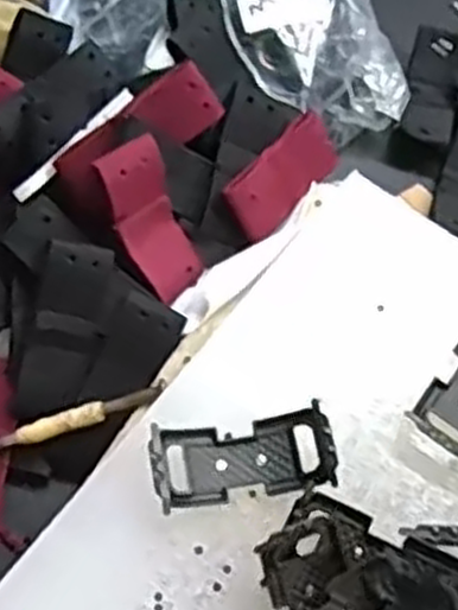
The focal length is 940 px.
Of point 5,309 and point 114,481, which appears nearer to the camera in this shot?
point 114,481

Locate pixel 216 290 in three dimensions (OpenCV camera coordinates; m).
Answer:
(-0.005, -0.006, 0.360)

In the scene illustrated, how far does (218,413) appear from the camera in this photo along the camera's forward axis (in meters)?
0.320

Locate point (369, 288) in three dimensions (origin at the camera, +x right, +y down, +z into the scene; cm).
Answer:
(5.1, -0.6, 34.7)

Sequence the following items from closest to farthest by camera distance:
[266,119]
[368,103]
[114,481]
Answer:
[114,481] < [266,119] < [368,103]

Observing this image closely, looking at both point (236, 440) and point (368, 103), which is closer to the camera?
point (236, 440)

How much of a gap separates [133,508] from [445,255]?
5.72 inches

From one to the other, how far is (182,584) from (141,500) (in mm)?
29

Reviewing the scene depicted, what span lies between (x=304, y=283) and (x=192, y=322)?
0.046 metres

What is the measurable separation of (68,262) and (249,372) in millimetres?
79

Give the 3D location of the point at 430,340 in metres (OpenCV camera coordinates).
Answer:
(0.071, 0.012, 0.337)

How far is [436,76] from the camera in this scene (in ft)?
1.446

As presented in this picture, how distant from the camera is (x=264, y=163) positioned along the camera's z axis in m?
0.371

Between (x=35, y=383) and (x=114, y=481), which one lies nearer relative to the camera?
(x=114, y=481)

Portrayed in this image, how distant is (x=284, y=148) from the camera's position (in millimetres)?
379

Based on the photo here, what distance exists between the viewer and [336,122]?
424 mm

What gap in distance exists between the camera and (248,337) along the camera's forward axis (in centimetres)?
33.7

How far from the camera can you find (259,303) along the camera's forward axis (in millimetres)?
344

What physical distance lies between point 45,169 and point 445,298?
15.6cm

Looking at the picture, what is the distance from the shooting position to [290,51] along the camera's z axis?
40.4 centimetres

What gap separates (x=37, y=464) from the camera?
0.351 metres

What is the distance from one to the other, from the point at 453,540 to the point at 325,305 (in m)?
0.092

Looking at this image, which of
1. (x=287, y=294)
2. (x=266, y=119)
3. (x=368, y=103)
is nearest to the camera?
(x=287, y=294)
